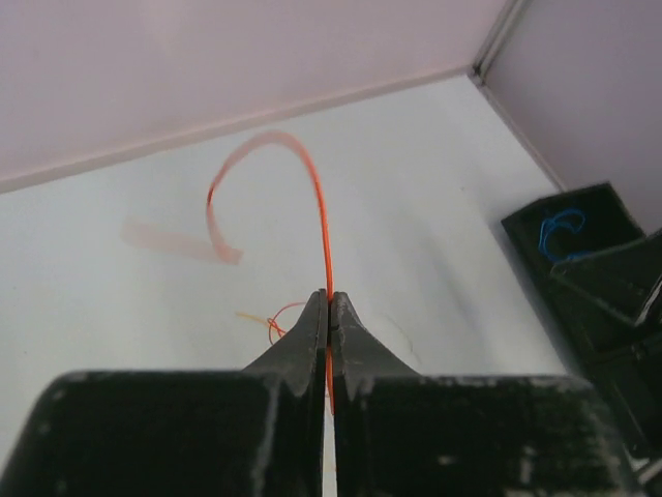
Q: Is point (68, 464) nearer to the camera than point (107, 362), or the other way round?
A: Point (68, 464)
Q: Order point (115, 53) and point (593, 294) by distance to the camera: which is closest?
A: Point (593, 294)
Q: Depth-wise, which is further back, point (12, 230) or point (641, 122)?
A: Point (641, 122)
Q: What's the depth to point (558, 326)?
A: 604 millimetres
